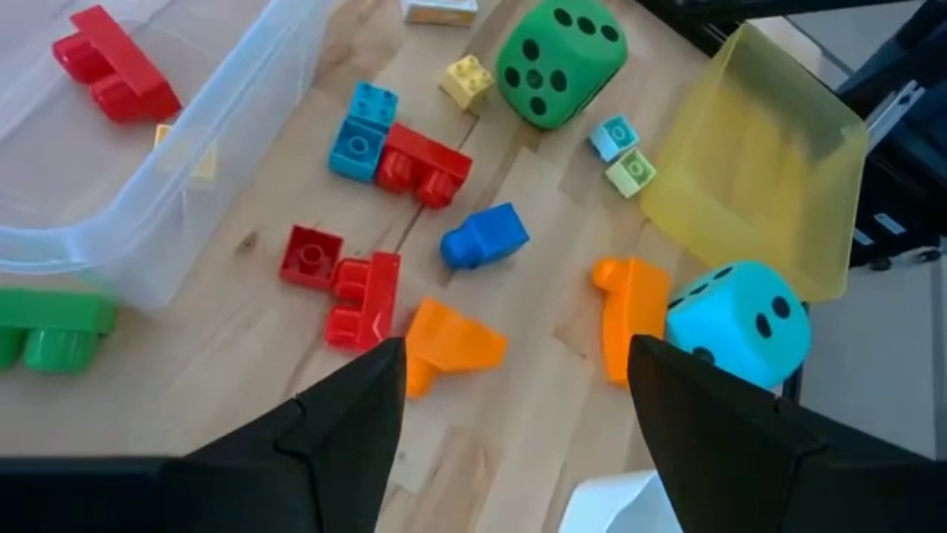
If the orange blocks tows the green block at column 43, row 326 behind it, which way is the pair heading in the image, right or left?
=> Right.
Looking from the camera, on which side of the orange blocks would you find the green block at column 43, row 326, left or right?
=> Left.
